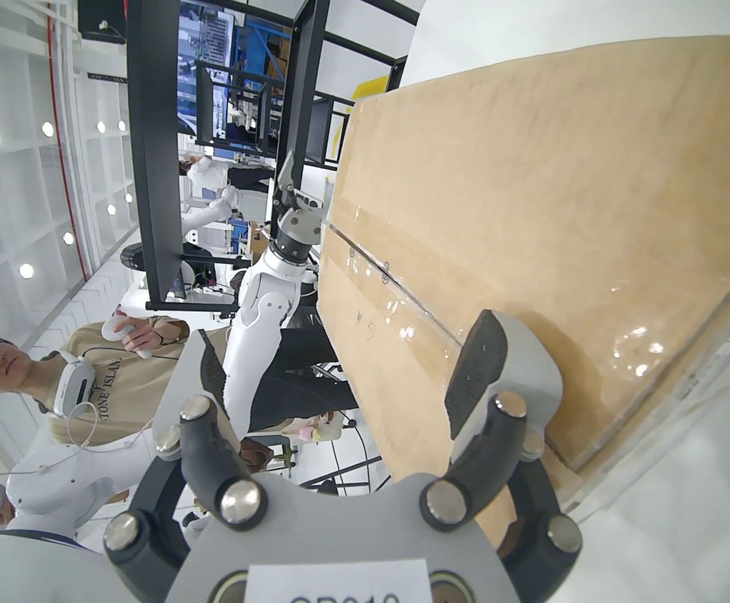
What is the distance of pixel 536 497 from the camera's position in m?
0.066

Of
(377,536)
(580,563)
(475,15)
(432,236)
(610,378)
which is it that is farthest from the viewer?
(475,15)

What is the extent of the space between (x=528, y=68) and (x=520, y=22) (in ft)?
0.959

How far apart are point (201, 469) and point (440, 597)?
0.178 ft

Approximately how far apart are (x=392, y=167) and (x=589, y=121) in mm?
128

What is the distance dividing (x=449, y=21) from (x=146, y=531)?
1.895ft

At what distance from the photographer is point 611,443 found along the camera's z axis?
7.1 cm

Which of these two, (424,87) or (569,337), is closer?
(569,337)

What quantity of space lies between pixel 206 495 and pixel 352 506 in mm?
32

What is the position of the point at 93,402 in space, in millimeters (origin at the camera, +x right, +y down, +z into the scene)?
(-798, 317, 779)

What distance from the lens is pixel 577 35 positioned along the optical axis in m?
0.212

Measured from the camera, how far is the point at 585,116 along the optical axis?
0.075 metres

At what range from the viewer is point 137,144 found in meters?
0.542

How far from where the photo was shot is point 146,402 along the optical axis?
2.609 ft

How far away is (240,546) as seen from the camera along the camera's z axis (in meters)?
0.049

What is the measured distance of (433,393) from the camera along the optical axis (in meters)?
0.150

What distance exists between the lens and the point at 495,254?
109 mm

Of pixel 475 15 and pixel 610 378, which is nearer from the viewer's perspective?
pixel 610 378

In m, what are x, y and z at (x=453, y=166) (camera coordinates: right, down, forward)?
(0.045, -0.063, 0.131)

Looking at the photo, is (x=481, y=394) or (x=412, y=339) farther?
(x=412, y=339)

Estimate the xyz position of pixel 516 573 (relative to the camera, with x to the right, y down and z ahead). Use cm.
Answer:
(3.2, 5.7, 5.2)

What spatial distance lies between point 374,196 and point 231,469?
0.635 feet

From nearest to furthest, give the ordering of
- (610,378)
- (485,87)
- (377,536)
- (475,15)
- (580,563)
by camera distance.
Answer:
(377,536) → (610,378) → (485,87) → (580,563) → (475,15)
